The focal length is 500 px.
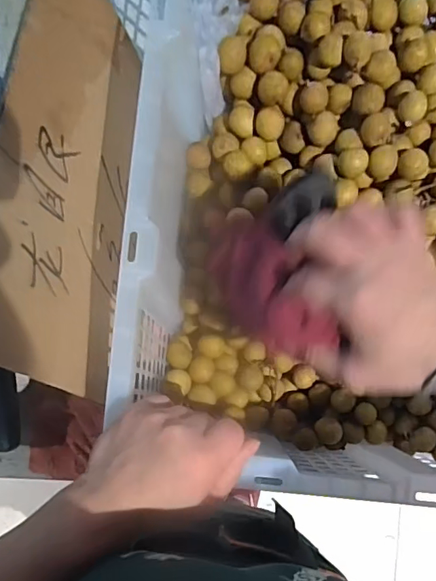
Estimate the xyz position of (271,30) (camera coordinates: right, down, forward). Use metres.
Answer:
(0.047, -0.200, 0.481)

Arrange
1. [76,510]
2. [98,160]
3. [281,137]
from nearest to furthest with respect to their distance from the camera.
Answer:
[76,510] < [98,160] < [281,137]

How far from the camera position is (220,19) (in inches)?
18.23

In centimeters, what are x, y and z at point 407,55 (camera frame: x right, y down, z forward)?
(15.6, -17.7, 46.2)

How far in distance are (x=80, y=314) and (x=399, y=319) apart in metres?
0.230

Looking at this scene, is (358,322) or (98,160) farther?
(98,160)

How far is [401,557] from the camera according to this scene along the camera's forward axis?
1.209m

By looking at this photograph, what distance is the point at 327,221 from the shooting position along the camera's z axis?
0.318 meters

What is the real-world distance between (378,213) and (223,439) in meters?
0.167

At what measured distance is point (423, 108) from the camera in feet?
1.464

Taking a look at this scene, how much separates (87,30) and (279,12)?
160 millimetres

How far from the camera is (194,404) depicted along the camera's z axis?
455 millimetres

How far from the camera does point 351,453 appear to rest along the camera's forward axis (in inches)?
17.00

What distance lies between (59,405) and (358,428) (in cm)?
28.7

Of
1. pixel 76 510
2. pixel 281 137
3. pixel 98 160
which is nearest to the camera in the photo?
pixel 76 510

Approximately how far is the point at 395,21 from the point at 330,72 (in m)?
0.061

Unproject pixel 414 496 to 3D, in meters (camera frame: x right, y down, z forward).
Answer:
(0.141, 0.148, 0.324)

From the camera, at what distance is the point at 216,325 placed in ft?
1.545

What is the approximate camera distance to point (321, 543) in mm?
1241

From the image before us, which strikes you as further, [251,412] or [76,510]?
[251,412]

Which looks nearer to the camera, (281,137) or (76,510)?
(76,510)

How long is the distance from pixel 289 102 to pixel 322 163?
63 millimetres

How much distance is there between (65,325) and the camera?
369 mm
